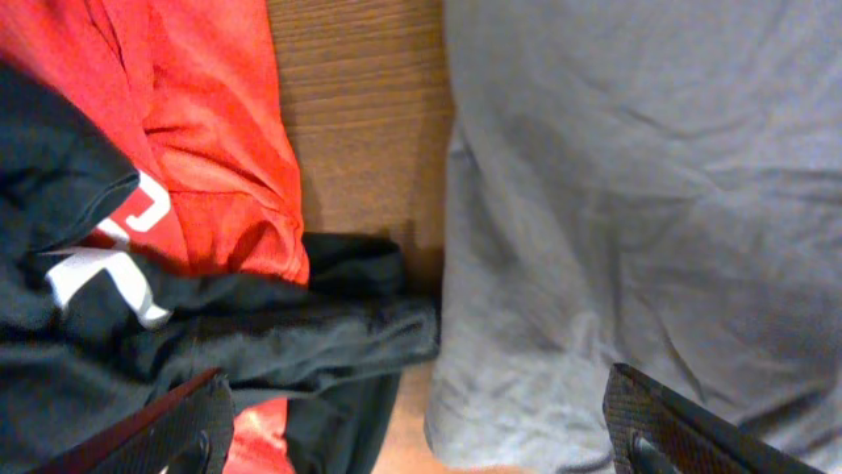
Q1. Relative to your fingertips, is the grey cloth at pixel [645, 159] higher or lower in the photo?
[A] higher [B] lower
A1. A

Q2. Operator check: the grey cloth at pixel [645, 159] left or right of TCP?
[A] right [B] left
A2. A

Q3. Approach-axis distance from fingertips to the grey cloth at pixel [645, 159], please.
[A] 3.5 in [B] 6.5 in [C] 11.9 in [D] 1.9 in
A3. B

